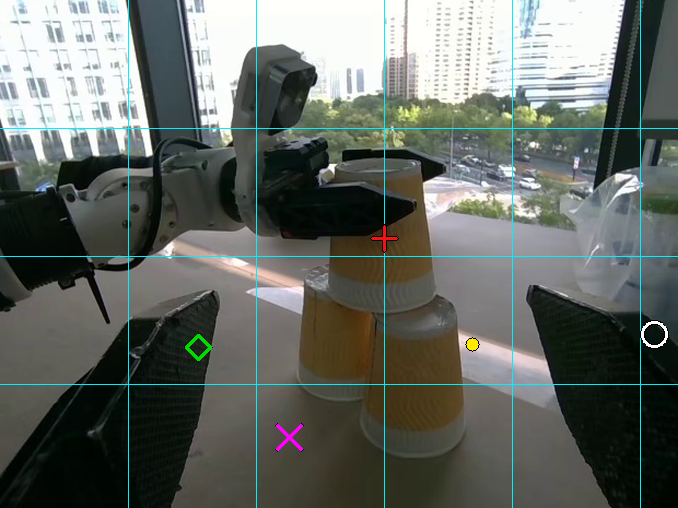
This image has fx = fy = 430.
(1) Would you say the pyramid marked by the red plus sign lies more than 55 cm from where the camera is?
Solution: no
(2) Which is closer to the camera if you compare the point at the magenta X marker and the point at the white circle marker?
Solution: point at the white circle marker
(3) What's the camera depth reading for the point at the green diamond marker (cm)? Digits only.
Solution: 9
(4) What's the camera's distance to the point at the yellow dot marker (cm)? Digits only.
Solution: 37
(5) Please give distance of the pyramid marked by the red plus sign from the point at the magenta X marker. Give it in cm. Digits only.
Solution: 15
